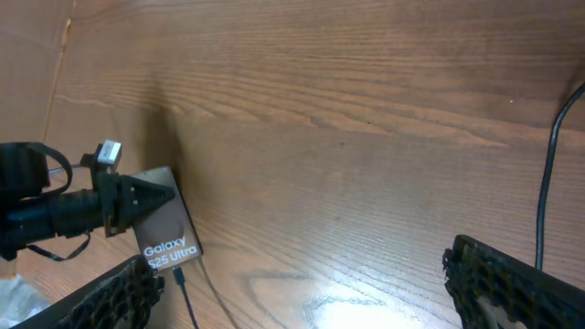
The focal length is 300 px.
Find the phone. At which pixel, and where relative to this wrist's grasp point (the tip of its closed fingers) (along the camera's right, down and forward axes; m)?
[164, 228], offset (-0.182, 0.060, 0.338)

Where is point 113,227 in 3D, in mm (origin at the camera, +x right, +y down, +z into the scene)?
(-237, 86, 397)

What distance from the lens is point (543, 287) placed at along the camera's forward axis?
59 millimetres

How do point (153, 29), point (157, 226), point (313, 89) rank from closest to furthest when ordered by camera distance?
point (313, 89) → point (157, 226) → point (153, 29)

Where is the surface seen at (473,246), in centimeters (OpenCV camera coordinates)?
(5.0, 2.3, 7.9)

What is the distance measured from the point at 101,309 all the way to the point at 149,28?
0.633 m

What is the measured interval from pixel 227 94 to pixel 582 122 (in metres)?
0.406

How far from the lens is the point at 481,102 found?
0.286m

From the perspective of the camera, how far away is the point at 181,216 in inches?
17.54

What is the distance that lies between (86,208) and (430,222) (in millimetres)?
407

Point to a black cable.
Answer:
(547,183)

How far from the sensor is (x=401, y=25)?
1.090ft

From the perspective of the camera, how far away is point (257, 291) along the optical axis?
388mm

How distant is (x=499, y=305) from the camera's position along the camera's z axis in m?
0.070

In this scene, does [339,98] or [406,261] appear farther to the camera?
[339,98]

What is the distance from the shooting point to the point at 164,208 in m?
0.440

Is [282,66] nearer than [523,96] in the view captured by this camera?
No

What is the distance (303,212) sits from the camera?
1.205 feet

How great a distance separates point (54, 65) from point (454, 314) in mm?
988
